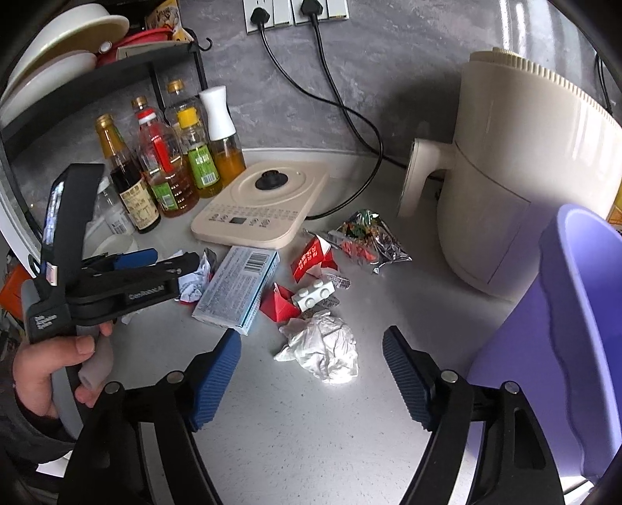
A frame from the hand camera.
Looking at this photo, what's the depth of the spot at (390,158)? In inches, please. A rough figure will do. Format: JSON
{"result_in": 14}
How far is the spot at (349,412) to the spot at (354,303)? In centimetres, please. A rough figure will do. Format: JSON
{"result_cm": 11}
